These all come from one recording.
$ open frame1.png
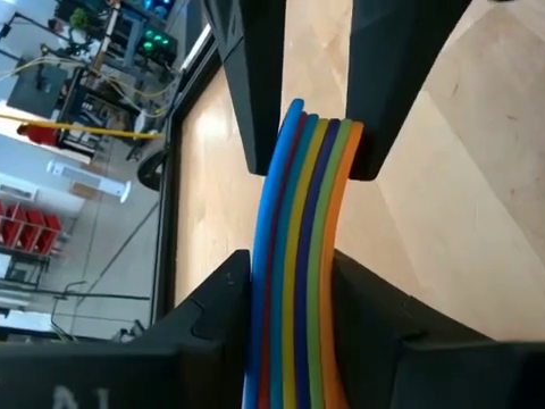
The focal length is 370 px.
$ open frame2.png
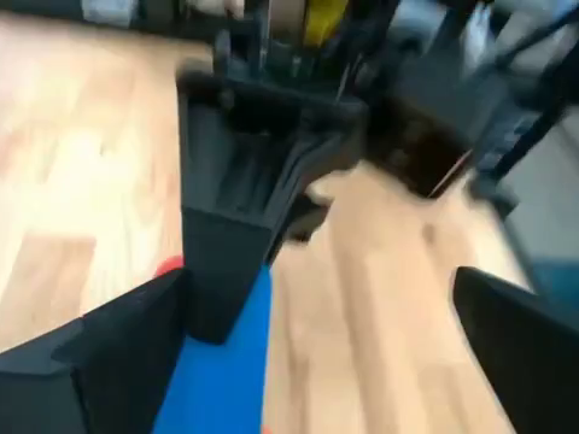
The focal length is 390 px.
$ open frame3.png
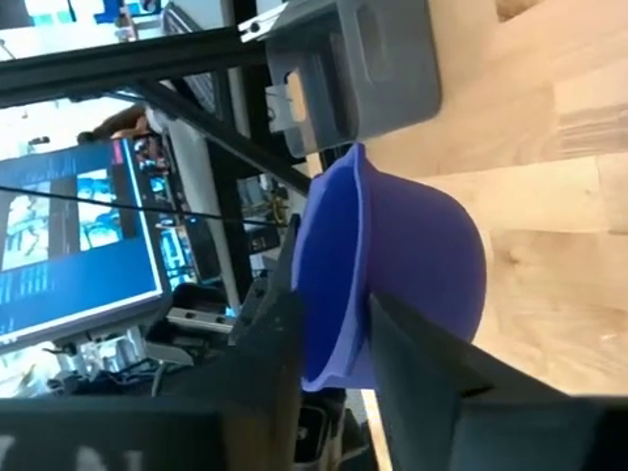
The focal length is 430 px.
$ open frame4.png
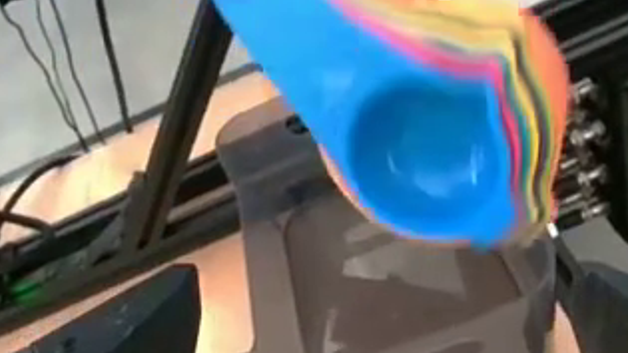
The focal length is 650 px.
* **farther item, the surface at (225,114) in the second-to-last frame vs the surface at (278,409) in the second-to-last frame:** the surface at (225,114) in the second-to-last frame
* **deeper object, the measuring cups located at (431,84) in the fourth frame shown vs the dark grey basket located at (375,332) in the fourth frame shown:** the dark grey basket
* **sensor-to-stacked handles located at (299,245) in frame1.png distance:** 9.1 centimeters
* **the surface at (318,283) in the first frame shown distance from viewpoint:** 9.0 centimeters
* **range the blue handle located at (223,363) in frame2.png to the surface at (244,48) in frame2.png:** 10.0 centimeters
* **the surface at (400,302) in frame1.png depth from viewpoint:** 7.3 centimeters
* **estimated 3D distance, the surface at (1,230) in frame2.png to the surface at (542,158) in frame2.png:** 229.5 centimeters
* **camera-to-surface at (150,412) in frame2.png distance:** 8.2 centimeters
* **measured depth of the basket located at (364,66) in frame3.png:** 32.3 centimeters
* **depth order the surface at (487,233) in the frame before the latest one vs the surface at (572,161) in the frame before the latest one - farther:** the surface at (487,233) in the frame before the latest one
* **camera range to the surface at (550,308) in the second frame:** 7.8 centimeters
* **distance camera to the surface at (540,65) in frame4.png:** 19.6 centimeters
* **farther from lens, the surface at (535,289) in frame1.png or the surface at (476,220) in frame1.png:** the surface at (476,220) in frame1.png
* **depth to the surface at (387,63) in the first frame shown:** 8.8 centimeters
